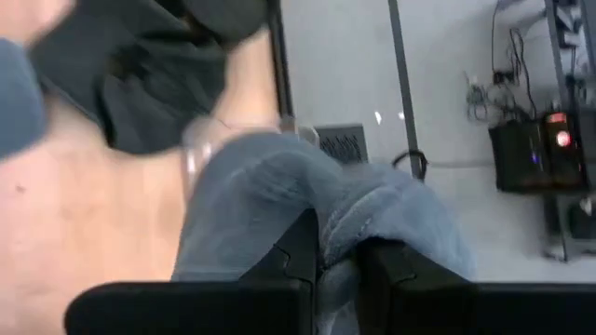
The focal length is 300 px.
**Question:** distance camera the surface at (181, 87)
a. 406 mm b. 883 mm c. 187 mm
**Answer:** a

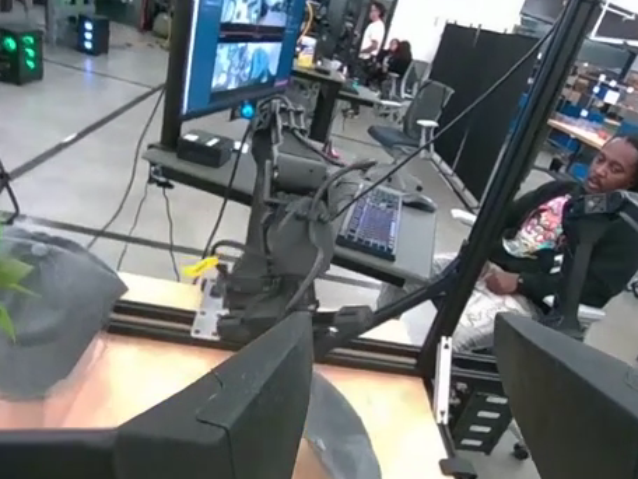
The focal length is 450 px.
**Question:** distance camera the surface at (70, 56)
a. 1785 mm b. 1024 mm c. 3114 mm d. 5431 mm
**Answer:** d

